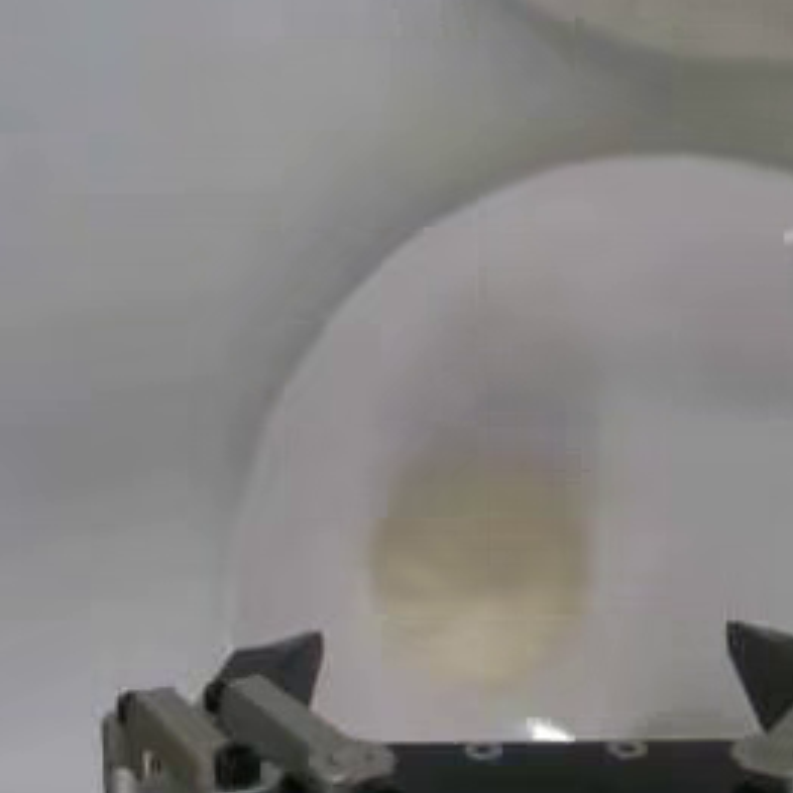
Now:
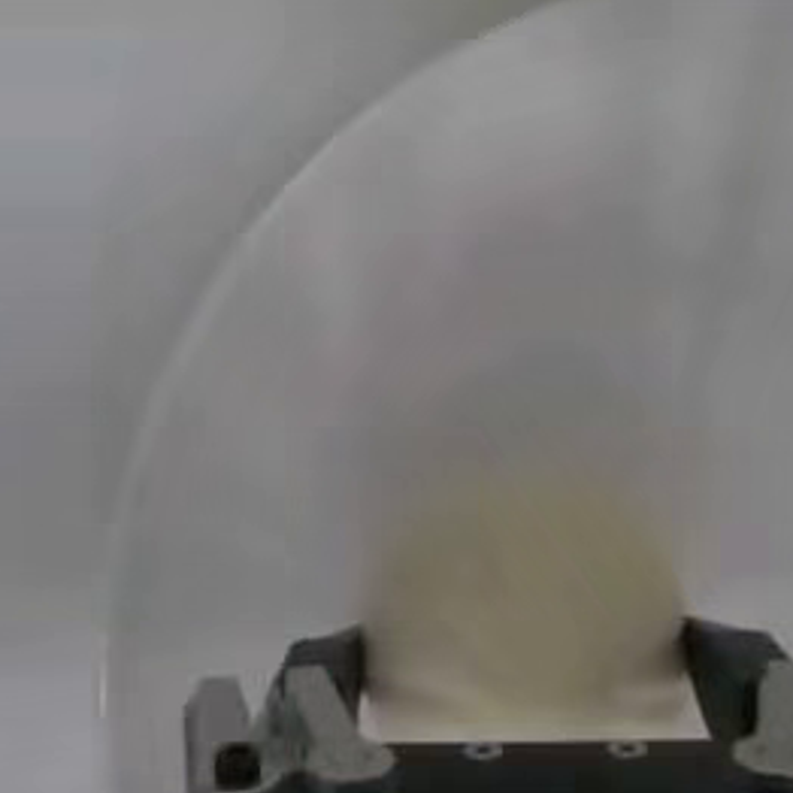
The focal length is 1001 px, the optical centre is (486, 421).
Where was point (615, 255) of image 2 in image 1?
[563, 339]
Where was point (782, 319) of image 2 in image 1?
[671, 385]
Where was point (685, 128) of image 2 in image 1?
[611, 261]
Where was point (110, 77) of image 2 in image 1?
[246, 209]
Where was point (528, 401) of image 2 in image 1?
[502, 430]
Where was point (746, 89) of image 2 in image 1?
[651, 238]
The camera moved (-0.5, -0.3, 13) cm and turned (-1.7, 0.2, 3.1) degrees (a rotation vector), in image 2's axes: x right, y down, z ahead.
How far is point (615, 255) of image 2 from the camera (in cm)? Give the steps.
In image 1: (563, 339)
Lens distortion: small
With the camera's turn undone = (563, 339) rotated by (1.7, -0.2, -3.1) degrees = (554, 305)
Shift in x = 554 − 615 = -61 px
Pixels from centre = 554 − 486 = 68 px
Depth = (focal length × move right − pixels from centre × move ahead) / shift = (1001 × (-0.5) − 68 × 13) / (-61) = (-500.5 − 884) / (-61) = -1384.5 / (-61) = 22.7 cm
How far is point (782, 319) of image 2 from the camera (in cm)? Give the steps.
In image 1: (671, 385)
Lens distortion: small
With the camera's turn undone = (671, 385) rotated by (1.7, -0.2, -3.1) degrees = (665, 345)
Shift in x = 665 − 782 = -117 px
Pixels from centre = 665 − 486 = 179 px
Depth = (focal length × move right − pixels from centre × move ahead) / shift = (1001 × (-0.5) − 179 × 13) / (-117) = (-500.5 − 2327) / (-117) = -2827.5 / (-117) = 24.2 cm
